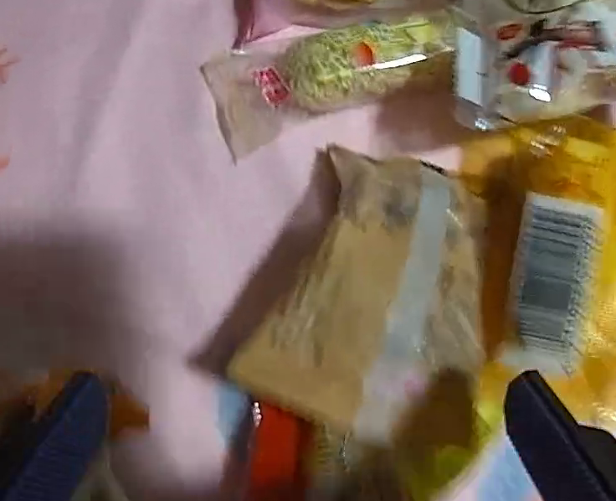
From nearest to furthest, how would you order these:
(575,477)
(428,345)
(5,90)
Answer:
(575,477)
(428,345)
(5,90)

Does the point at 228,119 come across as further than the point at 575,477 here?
Yes

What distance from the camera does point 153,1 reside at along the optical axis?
0.197m

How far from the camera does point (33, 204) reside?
0.174 m

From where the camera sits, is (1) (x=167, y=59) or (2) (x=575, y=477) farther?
(1) (x=167, y=59)

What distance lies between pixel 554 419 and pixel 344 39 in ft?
0.443

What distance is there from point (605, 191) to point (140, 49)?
179mm

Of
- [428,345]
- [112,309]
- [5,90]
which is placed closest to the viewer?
[428,345]

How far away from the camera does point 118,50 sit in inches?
7.51

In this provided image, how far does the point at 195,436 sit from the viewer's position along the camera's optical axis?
0.505ft

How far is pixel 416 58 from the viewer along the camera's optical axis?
0.541 feet

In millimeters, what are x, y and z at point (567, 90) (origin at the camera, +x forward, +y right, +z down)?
(126, 73, -44)

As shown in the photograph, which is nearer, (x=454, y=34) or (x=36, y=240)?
(x=454, y=34)

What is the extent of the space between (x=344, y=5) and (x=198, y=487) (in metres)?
0.178

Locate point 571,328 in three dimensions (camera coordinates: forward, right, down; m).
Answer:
(0.130, 0.073, 0.022)

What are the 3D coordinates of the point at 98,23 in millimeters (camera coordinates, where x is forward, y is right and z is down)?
(195, -91, -98)

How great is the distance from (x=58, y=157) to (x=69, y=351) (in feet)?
0.241

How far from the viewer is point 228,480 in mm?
150

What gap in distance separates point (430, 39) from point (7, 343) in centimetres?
18.4

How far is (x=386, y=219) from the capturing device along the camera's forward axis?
0.468 feet

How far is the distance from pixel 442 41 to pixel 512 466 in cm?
14.7

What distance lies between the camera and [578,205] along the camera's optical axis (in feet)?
0.450

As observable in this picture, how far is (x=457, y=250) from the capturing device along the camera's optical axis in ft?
0.461
